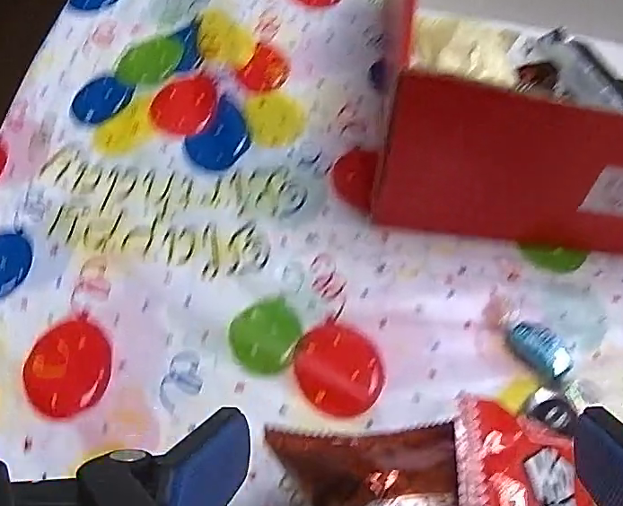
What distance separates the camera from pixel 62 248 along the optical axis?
0.335 metres

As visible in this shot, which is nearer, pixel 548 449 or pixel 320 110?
pixel 548 449

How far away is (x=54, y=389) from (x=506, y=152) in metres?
0.233

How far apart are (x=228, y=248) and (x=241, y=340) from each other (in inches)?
2.00

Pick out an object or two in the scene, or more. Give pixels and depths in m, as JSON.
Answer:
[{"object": "small blue candy", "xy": [538, 348], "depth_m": 0.299}, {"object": "brown snack packet", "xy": [376, 496], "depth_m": 0.207}, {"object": "open red box", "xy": [609, 182], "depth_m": 0.294}]

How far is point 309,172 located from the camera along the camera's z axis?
14.55 inches

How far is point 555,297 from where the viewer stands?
32.8cm

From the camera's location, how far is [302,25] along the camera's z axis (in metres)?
0.445

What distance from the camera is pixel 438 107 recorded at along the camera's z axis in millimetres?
272

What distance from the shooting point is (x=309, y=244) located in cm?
34.2

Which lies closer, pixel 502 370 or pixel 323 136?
pixel 502 370

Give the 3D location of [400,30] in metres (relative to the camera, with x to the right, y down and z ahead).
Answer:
(0.040, -0.104, 0.300)

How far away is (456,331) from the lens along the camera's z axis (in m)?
0.315

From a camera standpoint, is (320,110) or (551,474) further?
(320,110)

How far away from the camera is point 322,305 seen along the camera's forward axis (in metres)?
0.321

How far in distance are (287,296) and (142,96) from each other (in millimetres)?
166

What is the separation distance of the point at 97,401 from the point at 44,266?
0.081 metres

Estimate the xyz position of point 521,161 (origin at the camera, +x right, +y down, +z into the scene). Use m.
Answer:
(0.094, -0.042, 0.291)
